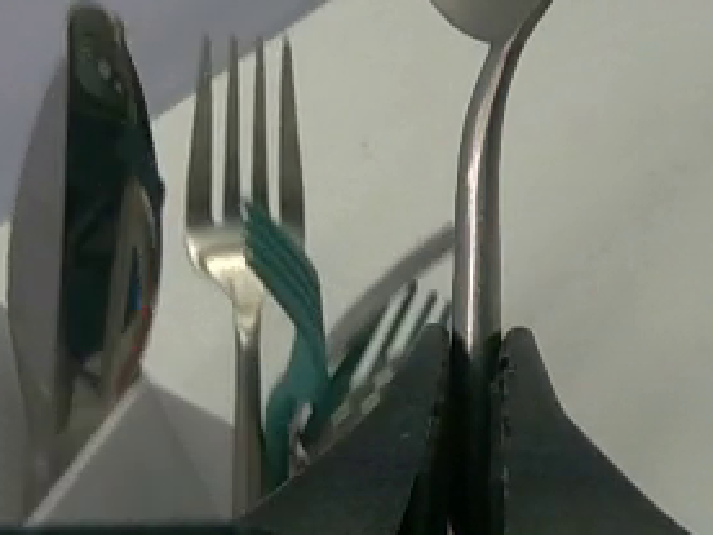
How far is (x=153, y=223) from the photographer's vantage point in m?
0.240

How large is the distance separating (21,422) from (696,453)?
20.8 cm

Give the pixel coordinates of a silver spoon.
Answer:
(81, 228)

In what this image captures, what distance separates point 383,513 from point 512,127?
417 mm

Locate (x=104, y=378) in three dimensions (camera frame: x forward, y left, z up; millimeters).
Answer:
(251, 58, -26)

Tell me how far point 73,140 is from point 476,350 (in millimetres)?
132

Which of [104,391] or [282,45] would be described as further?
[282,45]

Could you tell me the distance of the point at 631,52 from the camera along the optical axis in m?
0.504

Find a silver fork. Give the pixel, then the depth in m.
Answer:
(228,249), 0.237 m

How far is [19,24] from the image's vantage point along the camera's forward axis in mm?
524

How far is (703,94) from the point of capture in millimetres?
468

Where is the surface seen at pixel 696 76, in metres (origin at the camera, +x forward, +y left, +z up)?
(0.479, -0.168, 0.095)

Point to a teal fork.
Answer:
(295,319)

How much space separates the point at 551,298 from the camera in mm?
398

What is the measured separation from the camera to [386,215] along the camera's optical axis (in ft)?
1.497

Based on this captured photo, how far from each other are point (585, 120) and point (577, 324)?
0.131 meters

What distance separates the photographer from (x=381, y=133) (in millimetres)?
501

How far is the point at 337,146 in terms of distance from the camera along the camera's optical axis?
0.502 metres

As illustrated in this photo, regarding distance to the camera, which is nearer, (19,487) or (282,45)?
(19,487)
